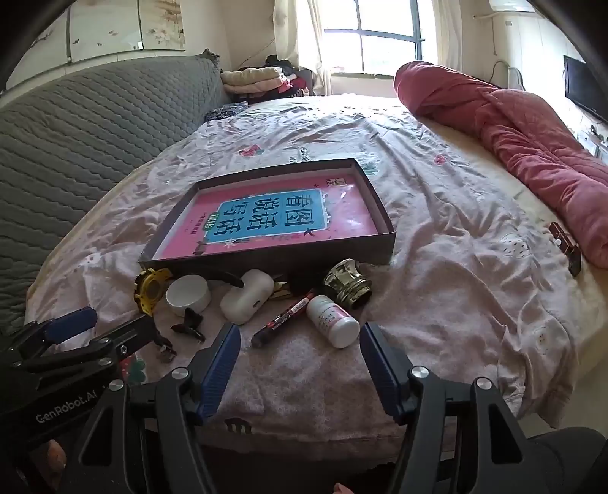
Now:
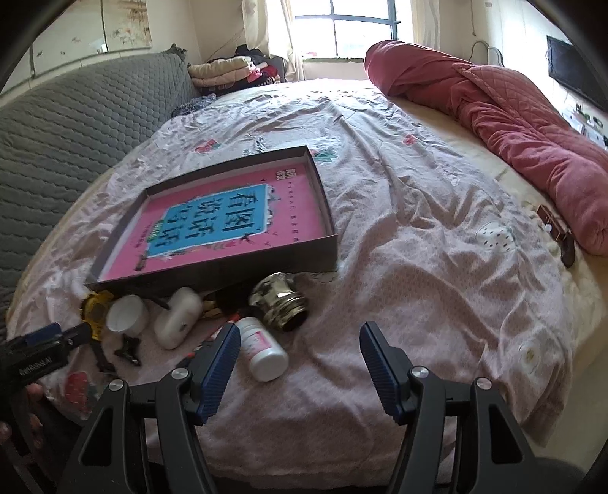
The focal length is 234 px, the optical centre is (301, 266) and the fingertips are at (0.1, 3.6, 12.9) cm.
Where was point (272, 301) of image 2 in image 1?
[346, 281]
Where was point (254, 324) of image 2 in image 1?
[328, 300]
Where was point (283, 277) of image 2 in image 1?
[353, 262]
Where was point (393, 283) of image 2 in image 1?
[437, 274]
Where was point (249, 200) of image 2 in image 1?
[306, 201]
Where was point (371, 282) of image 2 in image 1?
[419, 273]
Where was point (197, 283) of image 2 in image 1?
[263, 267]
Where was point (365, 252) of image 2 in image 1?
[413, 250]
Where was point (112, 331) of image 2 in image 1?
[171, 307]
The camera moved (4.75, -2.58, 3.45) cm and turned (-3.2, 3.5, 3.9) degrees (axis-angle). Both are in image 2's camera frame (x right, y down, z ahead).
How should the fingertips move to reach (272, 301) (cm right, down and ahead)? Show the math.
Match in image 1: (346, 281)
Lens distortion: small
Corrected for the turn = (346, 281) rotated by (3.2, -3.5, -3.9) degrees = (332, 265)
Disparity in x = 332 − 272 = 60 px
Pixels from centre = 332 − 301 = 31 px
Depth = (focal length × move right − pixels from centre × move ahead) / disparity = (234 × 4.75 − 31 × 3.45) / 60 = (1111.5 − 106.95) / 60 = 1004.55 / 60 = 16.7 cm
Right of the camera = (x − centre x) × depth / focal length = (272 − 301) × 16.7 / 234 = -2.1 cm
Down from the camera = (y − centre y) × depth / focal length = (301 − 266) × 16.7 / 234 = 2.5 cm
Offset = (right, down, depth) − fingertips = (-2.1, 2.5, 16.7) − (0.1, 3.6, 12.9) = (-2.2, -1.1, 3.8) cm
Between the fingers? no
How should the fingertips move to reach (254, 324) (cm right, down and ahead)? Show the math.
Match in image 1: (328, 300)
Lens distortion: small
Corrected for the turn = (328, 300) rotated by (3.2, -3.5, -3.9) degrees = (315, 285)
Disparity in x = 315 − 254 = 61 px
Pixels from centre = 315 − 301 = 14 px
Depth = (focal length × move right − pixels from centre × move ahead) / disparity = (234 × 4.75 − 14 × 3.45) / 61 = (1111.5 − 48.3) / 61 = 1063.2 / 61 = 17.4 cm
Right of the camera ≈ -3.6 cm
Down from the camera ≈ 4.5 cm
Offset = (right, down, depth) − fingertips = (-3.6, 4.5, 17.4) − (0.1, 3.6, 12.9) = (-3.7, 0.9, 4.5) cm
Between the fingers? no
